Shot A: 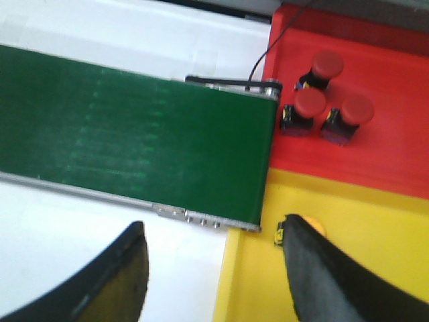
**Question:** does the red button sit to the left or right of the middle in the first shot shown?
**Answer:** right

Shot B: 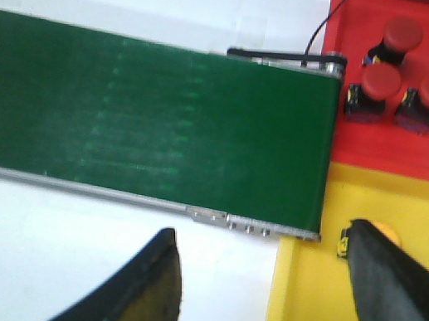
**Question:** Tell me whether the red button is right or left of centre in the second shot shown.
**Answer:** right

